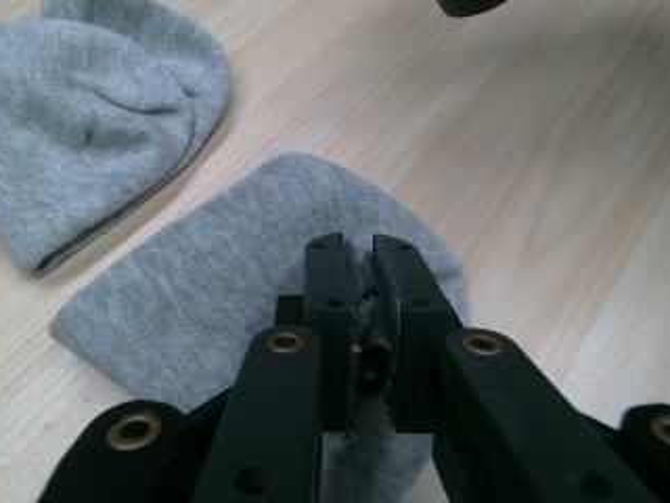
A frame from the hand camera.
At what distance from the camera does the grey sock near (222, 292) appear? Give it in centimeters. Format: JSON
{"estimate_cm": 9.8}
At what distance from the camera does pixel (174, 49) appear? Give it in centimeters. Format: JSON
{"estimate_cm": 15.1}
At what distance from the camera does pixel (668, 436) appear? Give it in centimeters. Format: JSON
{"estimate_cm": 5.5}
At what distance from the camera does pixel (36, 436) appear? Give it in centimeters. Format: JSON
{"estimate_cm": 9.9}
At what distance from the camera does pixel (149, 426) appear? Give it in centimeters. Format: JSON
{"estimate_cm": 5.7}
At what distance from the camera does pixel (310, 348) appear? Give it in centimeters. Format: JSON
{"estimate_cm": 6.6}
